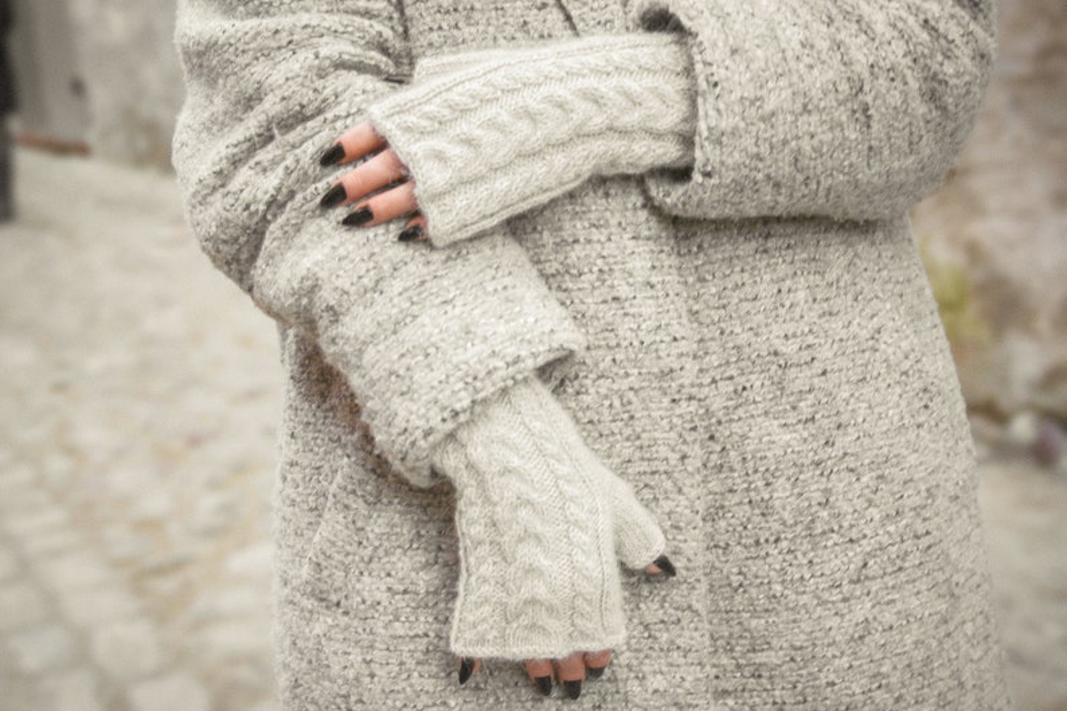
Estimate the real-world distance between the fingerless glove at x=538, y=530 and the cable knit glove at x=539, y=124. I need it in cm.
roughly 23.0 cm

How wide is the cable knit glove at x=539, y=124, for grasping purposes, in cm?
roughly 8.7 cm

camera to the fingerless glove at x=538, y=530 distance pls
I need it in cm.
roughly 74.6 cm

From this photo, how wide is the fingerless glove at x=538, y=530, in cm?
roughly 10.7 cm

